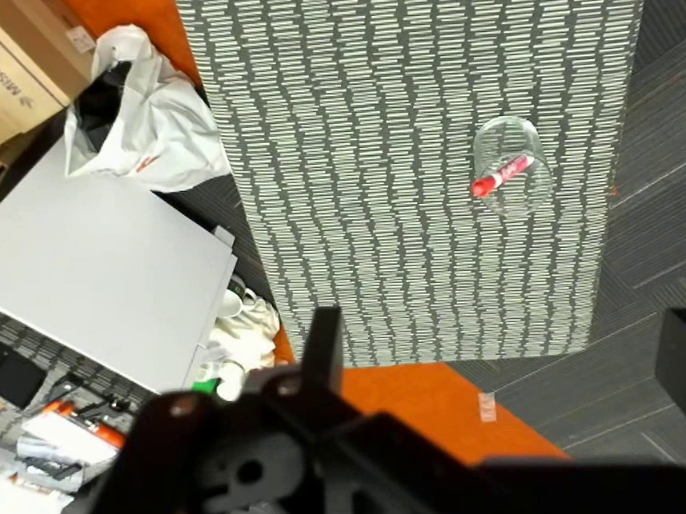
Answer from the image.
The surface at (599, 396) vs the marker at pixel (503, 175): is the first one farther from the camera? Answer yes or no. -> Yes
The surface at (74, 89) vs the surface at (378, 19): is the first one farther from the camera? Answer yes or no. -> Yes
The surface at (82, 77) vs the surface at (358, 88): is the first one farther from the camera? Answer yes or no. -> Yes
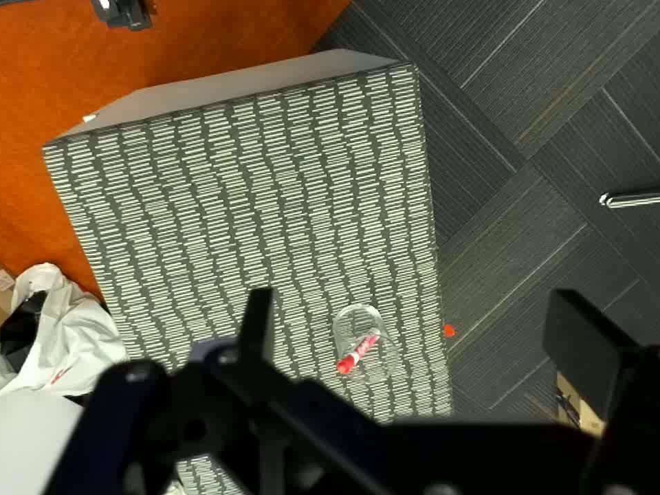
The surface at (306, 51) vs the marker at pixel (359, 350): is the first one farther from the camera? Answer yes or no. -> Yes
The surface at (93, 211) vs the surface at (452, 122): is the first one farther from the camera? Answer yes or no. -> No
The surface at (123, 94) vs the surface at (97, 456): is the first one farther from the camera? Answer yes or no. -> Yes
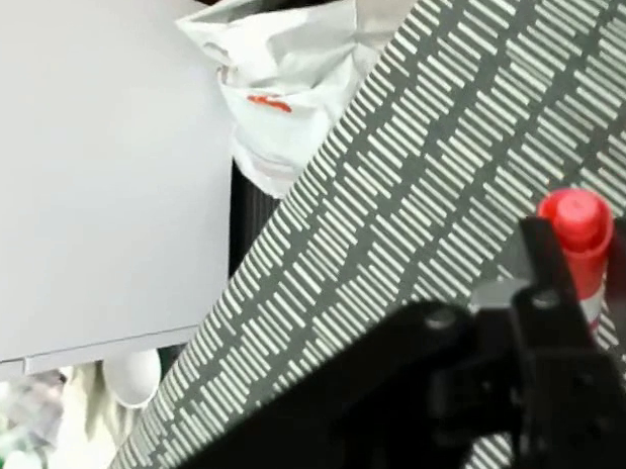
The white plastic bag at pixel (297, 63) vs the surface at (103, 458): is the first one farther from the camera? Answer yes or no. -> No
The surface at (407, 111) vs the marker at pixel (577, 216): is the first one farther from the camera? Answer yes or no. -> Yes
The surface at (585, 410) vs the surface at (76, 412): is the first one farther from the camera? Answer yes or no. -> No
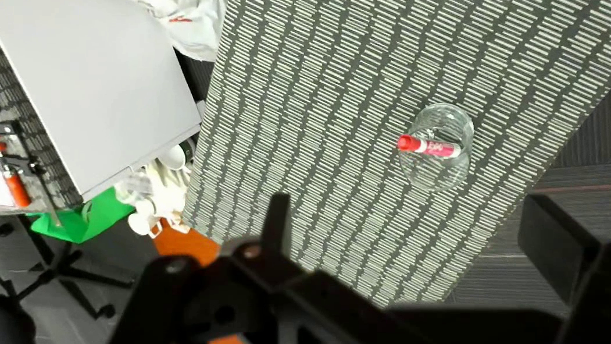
The surface at (421, 302) vs the surface at (573, 213): is the first one farther from the camera? Answer yes or no. -> No
The surface at (598, 162) vs the surface at (497, 149): is the first one farther from the camera? Answer yes or no. -> Yes
The surface at (478, 118) vs the surface at (4, 181): is the first one farther from the camera? Answer yes or no. -> No
